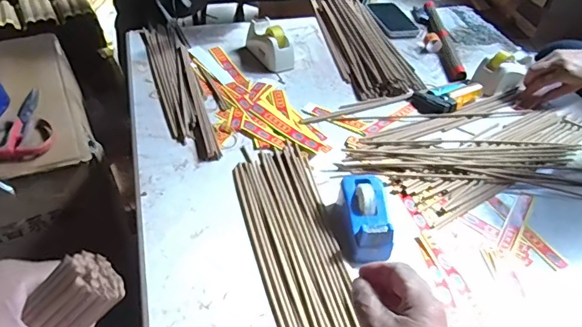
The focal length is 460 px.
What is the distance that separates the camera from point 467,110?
2.569 feet

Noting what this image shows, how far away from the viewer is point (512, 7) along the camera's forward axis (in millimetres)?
2035

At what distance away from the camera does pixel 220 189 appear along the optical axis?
61.8 centimetres

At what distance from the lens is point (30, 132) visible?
2.340 ft

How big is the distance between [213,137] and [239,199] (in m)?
0.126

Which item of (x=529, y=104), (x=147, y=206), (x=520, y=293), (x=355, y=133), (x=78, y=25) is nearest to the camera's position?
(x=520, y=293)

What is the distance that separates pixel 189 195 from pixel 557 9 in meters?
1.801

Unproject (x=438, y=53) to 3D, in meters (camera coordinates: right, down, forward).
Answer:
(0.297, -0.223, 0.926)

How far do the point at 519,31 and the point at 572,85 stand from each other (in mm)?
1371

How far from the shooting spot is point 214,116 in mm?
732

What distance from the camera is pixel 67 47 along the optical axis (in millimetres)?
1319

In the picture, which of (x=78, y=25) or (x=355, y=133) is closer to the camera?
(x=355, y=133)

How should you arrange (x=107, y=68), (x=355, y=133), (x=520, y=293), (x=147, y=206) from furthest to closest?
(x=107, y=68), (x=355, y=133), (x=147, y=206), (x=520, y=293)

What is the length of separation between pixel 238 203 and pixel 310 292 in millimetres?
158

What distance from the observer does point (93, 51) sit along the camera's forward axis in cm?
140.3

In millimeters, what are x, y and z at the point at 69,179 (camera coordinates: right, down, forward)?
(-346, 24, 722)

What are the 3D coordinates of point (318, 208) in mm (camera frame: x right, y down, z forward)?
(36, 58, 598)

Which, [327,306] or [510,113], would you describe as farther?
[510,113]

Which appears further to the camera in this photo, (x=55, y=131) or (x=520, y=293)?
(x=55, y=131)

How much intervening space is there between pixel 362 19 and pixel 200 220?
626mm

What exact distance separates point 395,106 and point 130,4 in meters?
0.649

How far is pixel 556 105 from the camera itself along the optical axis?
80.9cm

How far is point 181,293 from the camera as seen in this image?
19.79 inches
